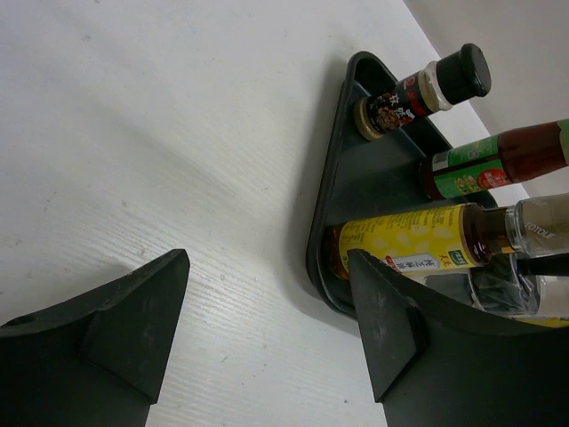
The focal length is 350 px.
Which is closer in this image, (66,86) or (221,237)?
(66,86)

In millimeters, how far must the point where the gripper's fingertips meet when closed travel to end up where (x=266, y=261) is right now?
76

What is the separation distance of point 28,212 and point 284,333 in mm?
155

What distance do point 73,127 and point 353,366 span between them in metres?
0.240

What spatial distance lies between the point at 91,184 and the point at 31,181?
24 mm

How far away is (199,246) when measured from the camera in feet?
0.643

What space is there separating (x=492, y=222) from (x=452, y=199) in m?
0.274

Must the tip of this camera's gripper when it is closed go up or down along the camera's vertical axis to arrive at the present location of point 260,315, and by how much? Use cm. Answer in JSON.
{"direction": "down", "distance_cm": 4.3}

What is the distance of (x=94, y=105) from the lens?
17.2 centimetres

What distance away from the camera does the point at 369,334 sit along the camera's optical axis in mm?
116

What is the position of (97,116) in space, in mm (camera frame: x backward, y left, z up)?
(-172, 90, 51)

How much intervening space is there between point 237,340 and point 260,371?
0.026 meters

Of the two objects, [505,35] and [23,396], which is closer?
[23,396]

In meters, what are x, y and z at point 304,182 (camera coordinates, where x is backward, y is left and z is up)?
(-0.263, -0.020, 0.027)

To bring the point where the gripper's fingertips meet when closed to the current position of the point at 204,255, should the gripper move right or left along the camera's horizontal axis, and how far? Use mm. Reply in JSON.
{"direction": "left", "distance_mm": 37}

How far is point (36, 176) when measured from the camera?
15.1 centimetres

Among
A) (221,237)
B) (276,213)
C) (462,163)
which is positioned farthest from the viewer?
(462,163)

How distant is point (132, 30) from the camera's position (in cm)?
19.3

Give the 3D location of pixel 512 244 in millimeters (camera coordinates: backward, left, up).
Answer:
(-179, -122, -13)

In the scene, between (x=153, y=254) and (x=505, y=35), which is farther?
(x=505, y=35)

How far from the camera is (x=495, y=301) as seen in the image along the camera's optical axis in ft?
0.716

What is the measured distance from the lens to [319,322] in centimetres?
24.6

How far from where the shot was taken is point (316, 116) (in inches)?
11.34

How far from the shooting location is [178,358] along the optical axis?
6.94 inches

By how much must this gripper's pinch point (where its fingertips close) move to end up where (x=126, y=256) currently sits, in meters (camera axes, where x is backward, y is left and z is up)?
(-0.020, 0.069, -0.002)

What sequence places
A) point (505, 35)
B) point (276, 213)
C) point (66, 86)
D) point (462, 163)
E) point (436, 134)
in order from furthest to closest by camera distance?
point (505, 35), point (436, 134), point (462, 163), point (276, 213), point (66, 86)

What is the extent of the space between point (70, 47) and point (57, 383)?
0.168 m
